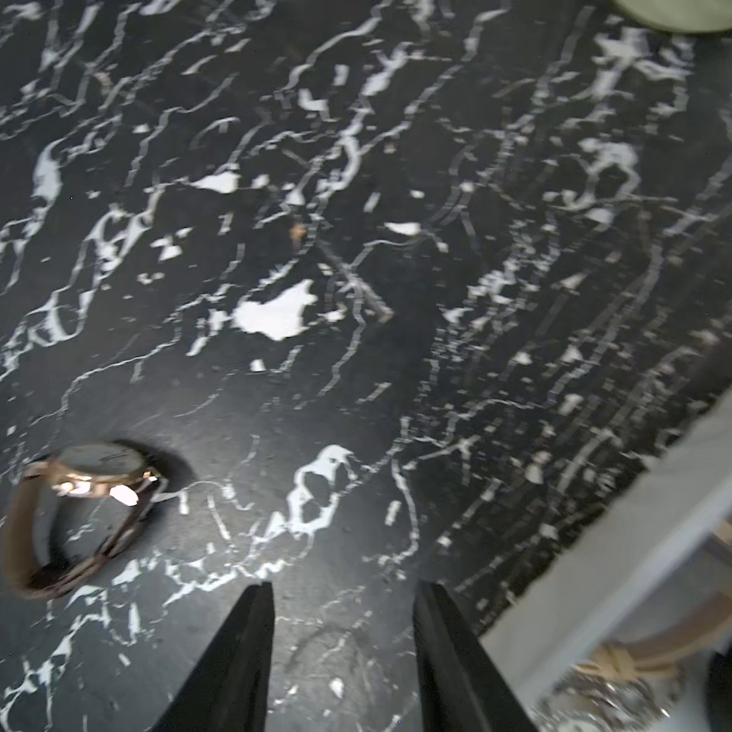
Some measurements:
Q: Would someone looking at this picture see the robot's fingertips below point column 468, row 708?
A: no
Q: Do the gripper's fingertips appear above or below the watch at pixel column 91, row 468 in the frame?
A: below
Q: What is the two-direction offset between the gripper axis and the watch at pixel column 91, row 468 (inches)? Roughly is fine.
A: left: 5, down: 1
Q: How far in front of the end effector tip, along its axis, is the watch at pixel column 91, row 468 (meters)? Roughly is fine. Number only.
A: 0.08
